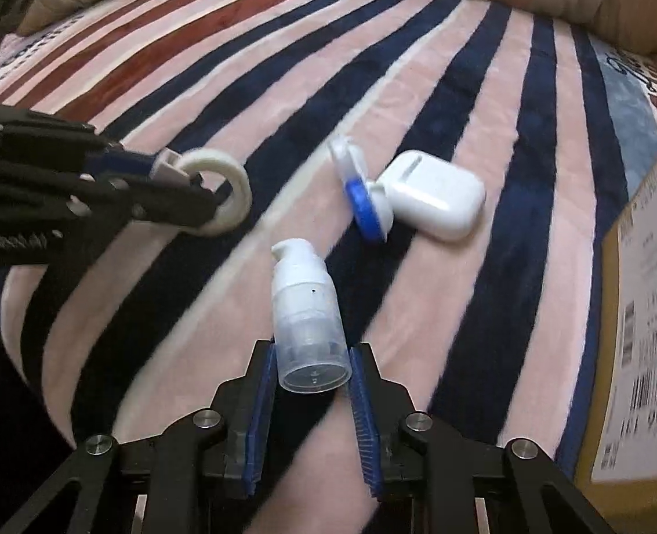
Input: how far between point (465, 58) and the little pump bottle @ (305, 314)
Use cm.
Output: 28.6 centimetres
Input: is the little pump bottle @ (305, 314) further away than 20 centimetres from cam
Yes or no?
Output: no
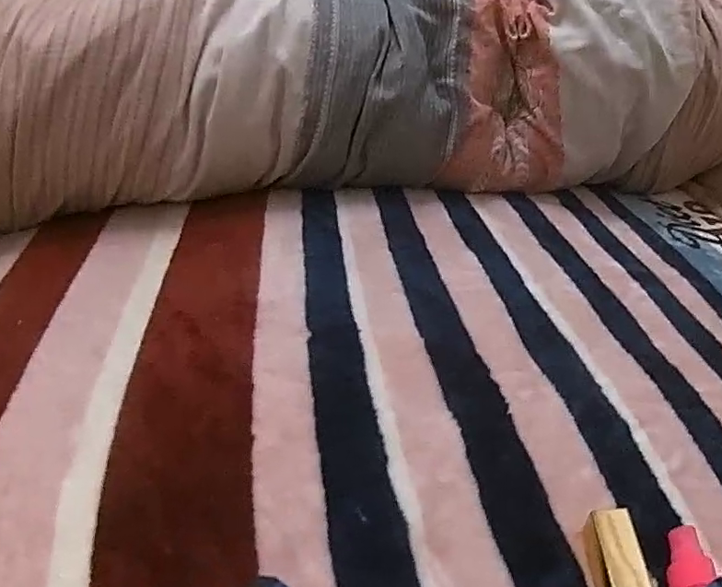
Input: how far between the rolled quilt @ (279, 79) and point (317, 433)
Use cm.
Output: 31.9 centimetres
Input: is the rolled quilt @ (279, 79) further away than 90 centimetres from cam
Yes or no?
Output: no
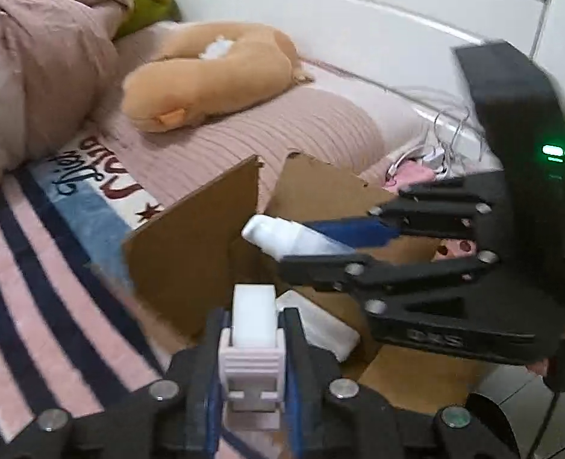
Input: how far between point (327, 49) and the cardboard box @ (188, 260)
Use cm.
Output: 59.4 centimetres
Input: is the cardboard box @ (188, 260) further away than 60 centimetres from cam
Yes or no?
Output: no
